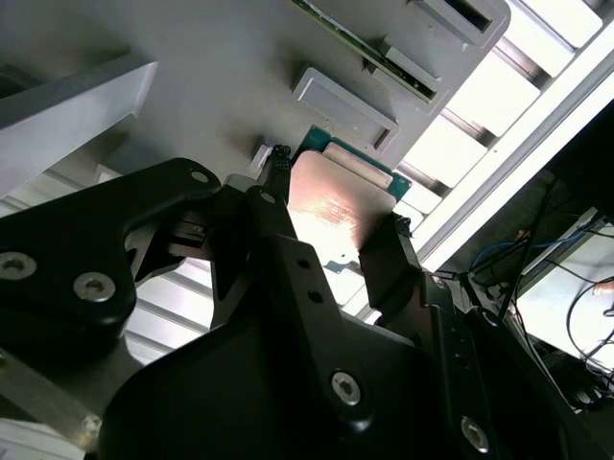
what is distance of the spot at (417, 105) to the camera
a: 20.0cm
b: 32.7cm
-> a
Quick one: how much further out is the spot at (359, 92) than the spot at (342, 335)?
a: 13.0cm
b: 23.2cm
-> a
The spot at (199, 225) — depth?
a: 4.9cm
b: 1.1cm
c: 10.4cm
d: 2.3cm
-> c
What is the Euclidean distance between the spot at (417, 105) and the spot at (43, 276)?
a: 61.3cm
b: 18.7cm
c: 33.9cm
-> b
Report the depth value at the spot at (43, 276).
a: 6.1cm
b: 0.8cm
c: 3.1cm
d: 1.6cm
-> a
